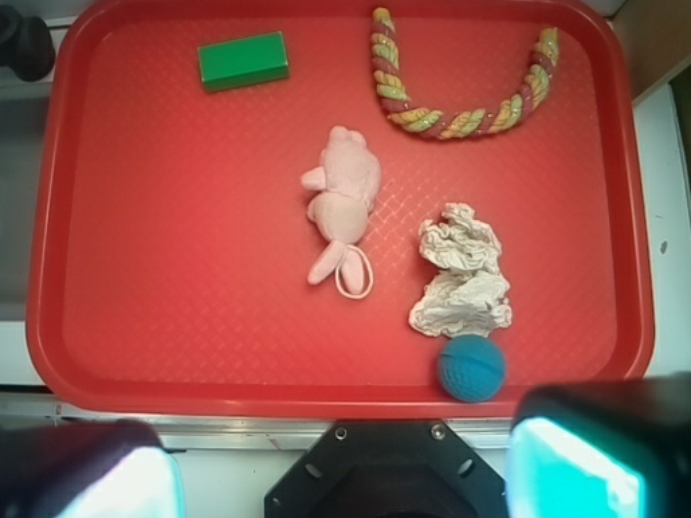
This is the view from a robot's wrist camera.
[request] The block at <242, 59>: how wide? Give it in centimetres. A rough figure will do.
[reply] The block at <242, 59> is roughly 3 cm across.
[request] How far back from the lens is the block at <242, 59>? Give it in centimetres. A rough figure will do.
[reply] Looking through the camera, the block at <242, 59> is about 30 cm away.
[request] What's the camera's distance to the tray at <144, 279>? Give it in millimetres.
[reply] The depth of the tray at <144, 279> is 291 mm.
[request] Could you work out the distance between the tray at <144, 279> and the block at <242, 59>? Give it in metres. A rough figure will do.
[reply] The distance of the tray at <144, 279> from the block at <242, 59> is about 0.16 m.
